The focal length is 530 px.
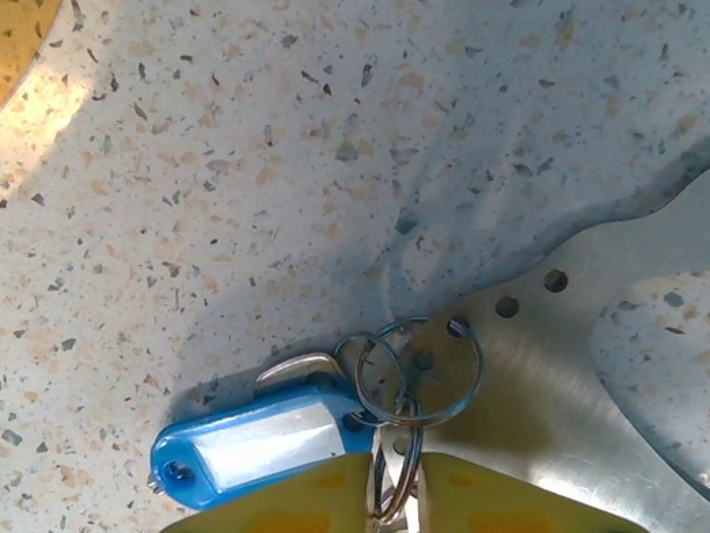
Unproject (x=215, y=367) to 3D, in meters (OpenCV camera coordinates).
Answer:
(-0.029, 0.021, 0.112)

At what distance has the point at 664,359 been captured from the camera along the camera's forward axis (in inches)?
3.69

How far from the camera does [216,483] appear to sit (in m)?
0.112

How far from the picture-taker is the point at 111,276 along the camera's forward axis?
0.114 m

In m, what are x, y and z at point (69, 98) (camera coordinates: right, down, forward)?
(-0.057, -0.033, 0.110)

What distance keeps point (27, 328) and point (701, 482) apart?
142 mm

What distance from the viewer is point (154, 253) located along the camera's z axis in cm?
11.1

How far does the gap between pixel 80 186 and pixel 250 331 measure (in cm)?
4.6

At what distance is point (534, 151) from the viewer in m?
0.093

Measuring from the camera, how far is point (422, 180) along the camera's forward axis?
0.322 feet

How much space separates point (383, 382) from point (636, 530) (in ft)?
0.174

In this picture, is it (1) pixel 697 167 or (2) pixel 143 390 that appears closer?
(1) pixel 697 167

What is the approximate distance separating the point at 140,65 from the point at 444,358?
81 millimetres

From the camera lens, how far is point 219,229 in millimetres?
107

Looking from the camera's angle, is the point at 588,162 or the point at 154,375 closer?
the point at 588,162

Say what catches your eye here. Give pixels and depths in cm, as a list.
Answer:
- silver plate (604, 374): 9.6 cm
- blue tag (258, 446): 10.9 cm

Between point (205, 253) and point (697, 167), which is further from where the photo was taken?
point (205, 253)

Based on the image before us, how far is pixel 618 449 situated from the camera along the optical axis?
98 mm
